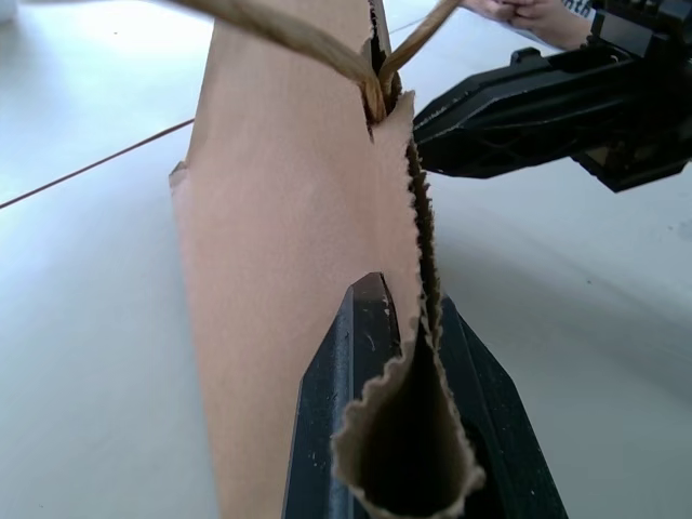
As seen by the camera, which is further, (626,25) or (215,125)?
(215,125)

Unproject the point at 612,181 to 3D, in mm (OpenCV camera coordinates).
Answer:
(100, -29, 157)

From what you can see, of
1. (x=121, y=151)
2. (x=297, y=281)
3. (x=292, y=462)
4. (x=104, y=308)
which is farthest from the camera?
(x=121, y=151)

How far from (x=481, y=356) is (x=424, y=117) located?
0.092 m

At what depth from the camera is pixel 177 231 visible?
0.714 ft

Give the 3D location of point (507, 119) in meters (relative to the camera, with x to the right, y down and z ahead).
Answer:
(0.049, -0.042, 0.128)

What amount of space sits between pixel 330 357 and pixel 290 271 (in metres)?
0.060

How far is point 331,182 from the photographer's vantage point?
12.0cm

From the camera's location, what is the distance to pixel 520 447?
60 mm

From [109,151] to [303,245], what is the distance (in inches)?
7.75

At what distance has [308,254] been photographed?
0.396 ft

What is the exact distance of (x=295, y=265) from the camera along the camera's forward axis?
0.125 metres

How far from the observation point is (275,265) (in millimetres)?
135

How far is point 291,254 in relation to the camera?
12.8 centimetres

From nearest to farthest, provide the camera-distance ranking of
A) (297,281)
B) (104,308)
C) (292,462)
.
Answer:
(292,462) → (297,281) → (104,308)

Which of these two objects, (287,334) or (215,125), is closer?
(287,334)

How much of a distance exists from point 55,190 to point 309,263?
0.185m

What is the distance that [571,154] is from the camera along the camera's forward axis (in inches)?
5.62

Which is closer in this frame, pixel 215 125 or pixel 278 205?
pixel 278 205

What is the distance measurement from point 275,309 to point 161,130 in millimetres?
205

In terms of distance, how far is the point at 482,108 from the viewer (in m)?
0.127

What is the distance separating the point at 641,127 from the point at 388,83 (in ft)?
0.311

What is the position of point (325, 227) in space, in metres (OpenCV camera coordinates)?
(-0.005, -0.008, 0.117)
